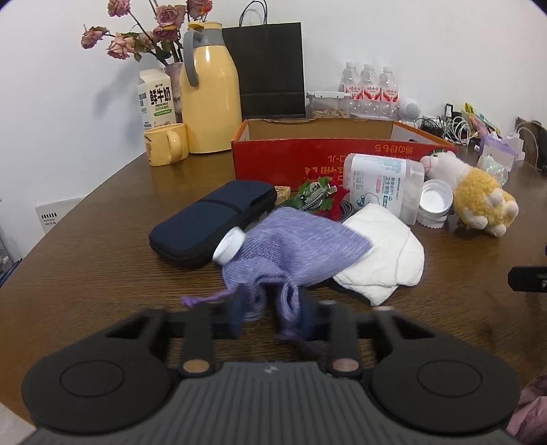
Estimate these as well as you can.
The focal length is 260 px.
The camera's distance to the spot at pixel (339, 272) comes out to 168 mm.
Relative to the camera, the spot at pixel (459, 233) sits at a depth of 227 mm.
The vector from the spot at pixel (459, 233) to the spot at pixel (282, 410) has a length of 276 mm.
For the spot at pixel (282, 410) versus the spot at pixel (249, 337), the deeper object is the spot at pixel (249, 337).
The range offset of the spot at pixel (135, 107) beyond the spot at pixel (488, 235) is 469 mm.
The segment joining the spot at pixel (249, 337) and the spot at pixel (488, 235) has a length of 282 mm.
From the lens, the spot at pixel (365, 295) is about 160 mm away.
